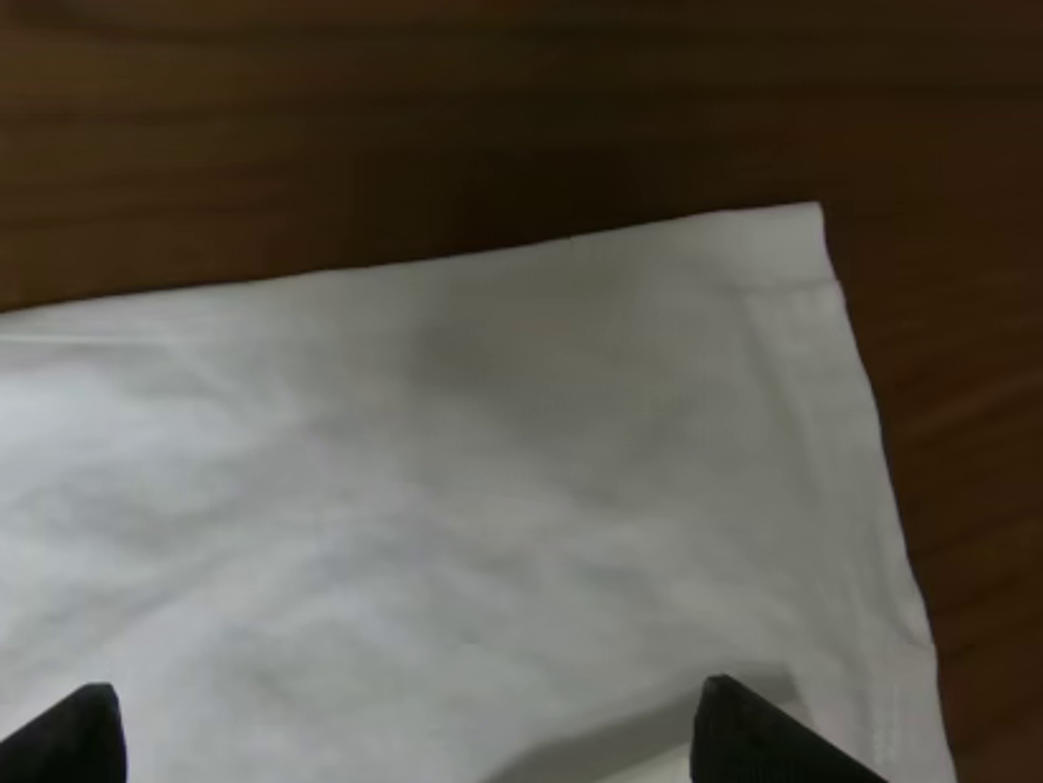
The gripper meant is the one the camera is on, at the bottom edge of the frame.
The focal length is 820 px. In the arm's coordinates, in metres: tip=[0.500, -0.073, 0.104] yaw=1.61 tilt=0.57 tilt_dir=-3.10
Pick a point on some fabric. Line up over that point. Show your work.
Fabric: pixel (410, 766)
Where the gripper would land: (404, 653)
Error right in the image ≈ 0.002 m
Error up in the image ≈ -0.027 m
Image right, in the arm's axes = (cos(yaw), sin(yaw)) = (cos(1.61), sin(1.61)) = (-0.039, 0.999)
Image up, in the arm's axes = (-sin(yaw), cos(yaw)) = (-0.999, -0.039)
Move = error right * image right + error up * image up = 0.002 * (-0.039, 0.999) + (-0.027) * (-0.999, -0.039) = (0.027, 0.003) m
Goal = tip + move = (0.500, -0.073) + (0.027, 0.003) = (0.527, -0.070) m
Length of the move = sqrt(0.027^2 + 0.003^2) = 0.027 m
Lined up to begin with (within 0.02 m)? 0.027 >= 0.02, so no
